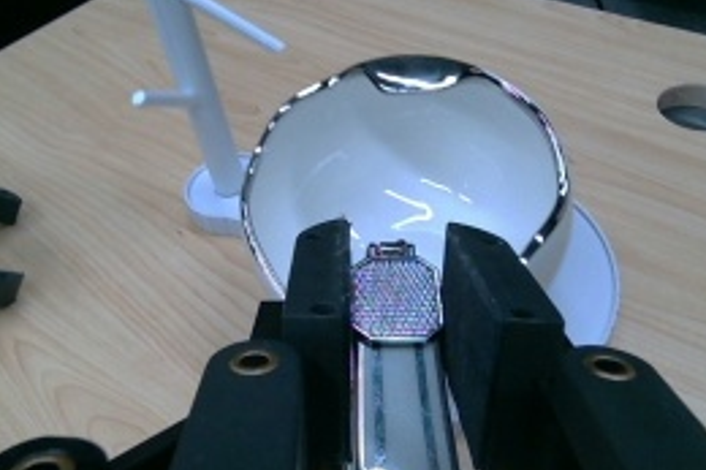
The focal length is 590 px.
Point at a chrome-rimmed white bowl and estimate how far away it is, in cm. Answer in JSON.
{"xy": [411, 148], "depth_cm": 28.8}
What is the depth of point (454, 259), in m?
0.097
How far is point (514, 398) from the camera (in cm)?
7.8
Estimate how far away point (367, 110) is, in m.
0.273
